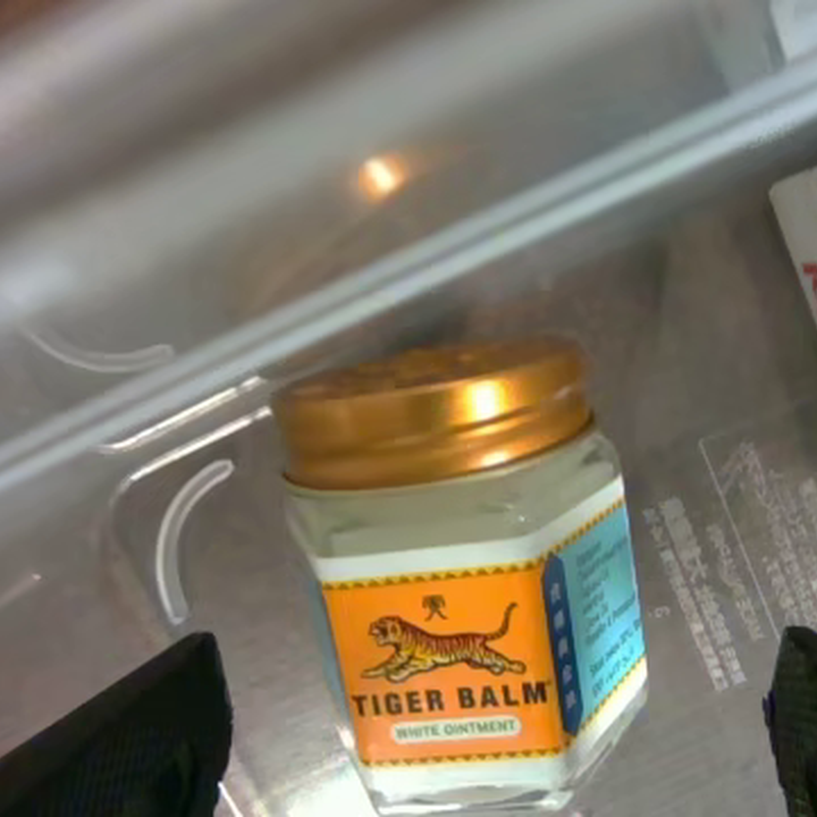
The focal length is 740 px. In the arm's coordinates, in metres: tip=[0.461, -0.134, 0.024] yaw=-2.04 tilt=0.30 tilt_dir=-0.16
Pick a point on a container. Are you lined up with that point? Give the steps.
Container: at (455, 489)
Spot straight below the gripper: (500, 670)
Error right in the picture ≈ -0.005 m
Error up in the picture ≈ 0.025 m
Picture right, in the arm's axes = (cos(yaw), sin(yaw)) = (cos(-2.04), sin(-2.04)) = (-0.452, -0.892)
Picture up, in the arm's axes = (-sin(yaw), cos(yaw)) = (0.892, -0.452)
Move = error right * picture right + error up * picture up = -0.005 * (-0.452, -0.892) + 0.025 * (0.892, -0.452) = (0.025, -0.007) m
Target = tip + move = (0.461, -0.134) + (0.025, -0.007) = (0.486, -0.141) m
Distance to move = sqrt(0.025^2 + (-0.007)^2) = 0.026 m
Lined up (within 0.02 m)? 0.026 >= 0.02, so no
